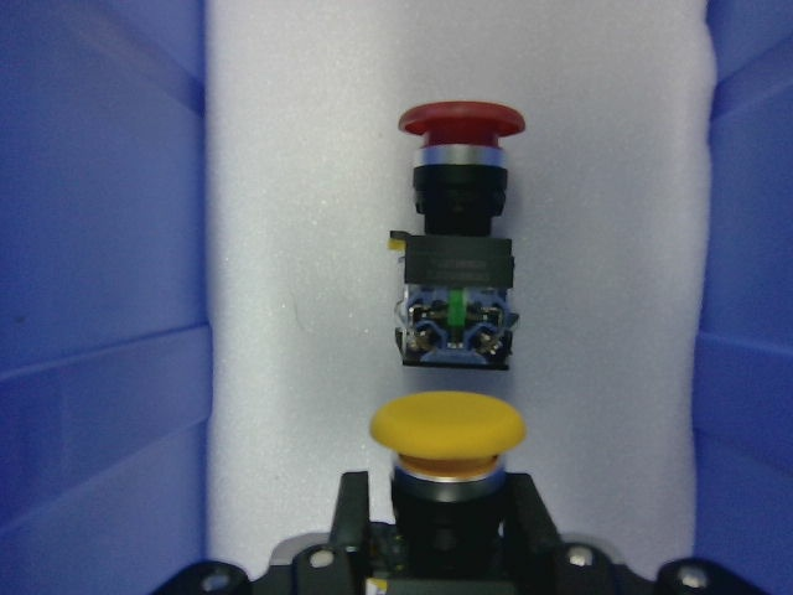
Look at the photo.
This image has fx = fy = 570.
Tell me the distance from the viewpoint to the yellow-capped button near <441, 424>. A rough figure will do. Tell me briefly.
144mm.
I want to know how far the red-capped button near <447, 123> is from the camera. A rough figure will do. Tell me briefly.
Estimated at 180mm.
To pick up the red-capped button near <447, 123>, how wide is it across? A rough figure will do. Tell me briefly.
Approximately 12mm.
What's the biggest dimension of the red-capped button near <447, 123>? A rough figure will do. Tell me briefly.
Somewhere around 40mm.
